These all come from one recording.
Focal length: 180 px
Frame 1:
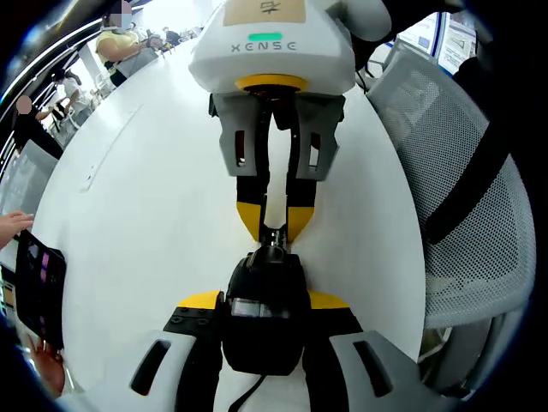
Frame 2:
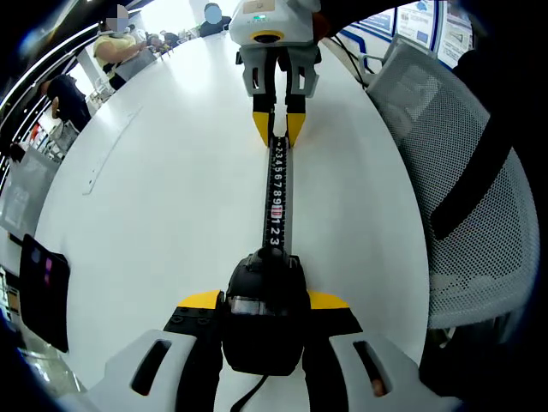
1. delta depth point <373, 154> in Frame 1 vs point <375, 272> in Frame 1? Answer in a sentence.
From the viewpoint, point <373, 154> in Frame 1 is farther than point <375, 272> in Frame 1 by approximately 6.7 centimetres.
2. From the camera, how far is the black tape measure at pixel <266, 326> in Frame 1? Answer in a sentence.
Seen from the camera, the black tape measure at pixel <266, 326> in Frame 1 lies at a depth of 7.1 centimetres.
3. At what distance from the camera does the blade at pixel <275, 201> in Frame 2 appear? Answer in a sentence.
The blade at pixel <275, 201> in Frame 2 has a depth from the camera of 18.9 centimetres.
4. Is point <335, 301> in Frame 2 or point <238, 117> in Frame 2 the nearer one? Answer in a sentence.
Checking point <335, 301> in Frame 2 against point <238, 117> in Frame 2, the one with less depth is point <335, 301> in Frame 2.
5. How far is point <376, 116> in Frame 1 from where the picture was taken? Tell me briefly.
The scene depth at point <376, 116> in Frame 1 is 26.5 centimetres.
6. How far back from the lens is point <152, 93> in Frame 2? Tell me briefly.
The depth of point <152, 93> in Frame 2 is 41.3 centimetres.
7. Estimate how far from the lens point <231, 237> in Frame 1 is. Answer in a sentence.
The camera's distance to point <231, 237> in Frame 1 comes out to 18.2 centimetres.
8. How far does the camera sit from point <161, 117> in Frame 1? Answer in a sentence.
The distance between the lens and point <161, 117> in Frame 1 is 31.1 centimetres.
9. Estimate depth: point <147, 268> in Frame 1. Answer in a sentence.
The photo places point <147, 268> in Frame 1 at a depth of 16.8 centimetres.
